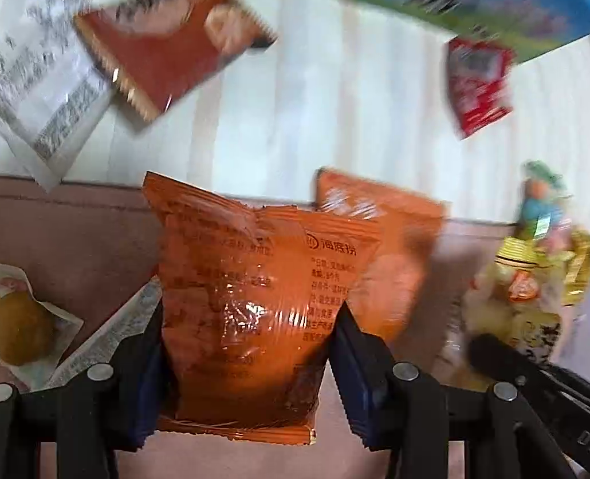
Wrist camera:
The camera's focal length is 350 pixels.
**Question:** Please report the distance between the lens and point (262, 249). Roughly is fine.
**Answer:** 0.09 m

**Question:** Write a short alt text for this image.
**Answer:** A black gripper grasping an orange packet with Chinese print, with other small packets scattered behind it.

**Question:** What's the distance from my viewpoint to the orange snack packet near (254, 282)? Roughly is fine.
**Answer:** 0.09 m

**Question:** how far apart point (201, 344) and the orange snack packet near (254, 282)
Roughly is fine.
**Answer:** 0.02 m

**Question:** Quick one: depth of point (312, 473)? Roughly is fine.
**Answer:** 0.26 m

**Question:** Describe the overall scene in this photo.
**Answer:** A black gripper holds a shiny orange packet printed with Chinese text above a surface that is partly pale and striped and partly brownish pink. Several other small packets lie around it, including silvery, brown, red and orange ones. Black parts of the equipment also show in the lower right corner.

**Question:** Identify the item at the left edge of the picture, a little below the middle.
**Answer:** It is a small clear wrapper with something round and brownish inside.

